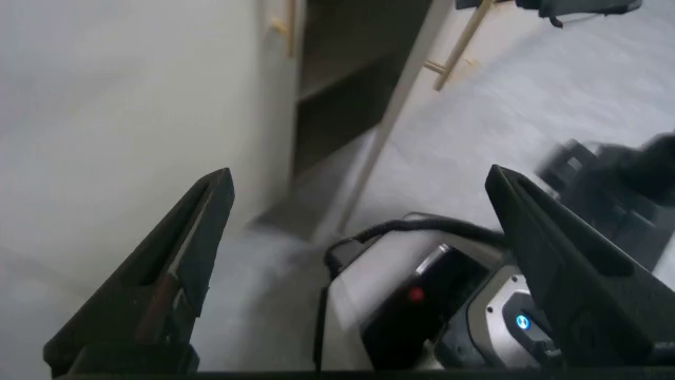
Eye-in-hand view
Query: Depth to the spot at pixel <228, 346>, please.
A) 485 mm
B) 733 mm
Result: B
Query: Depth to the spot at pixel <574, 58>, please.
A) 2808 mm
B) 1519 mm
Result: B
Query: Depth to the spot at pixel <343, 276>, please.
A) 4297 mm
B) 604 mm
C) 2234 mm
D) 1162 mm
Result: B
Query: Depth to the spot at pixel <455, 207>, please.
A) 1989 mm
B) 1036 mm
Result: B
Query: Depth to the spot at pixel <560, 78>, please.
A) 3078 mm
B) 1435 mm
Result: B
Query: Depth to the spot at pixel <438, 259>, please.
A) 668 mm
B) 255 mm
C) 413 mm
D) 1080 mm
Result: A
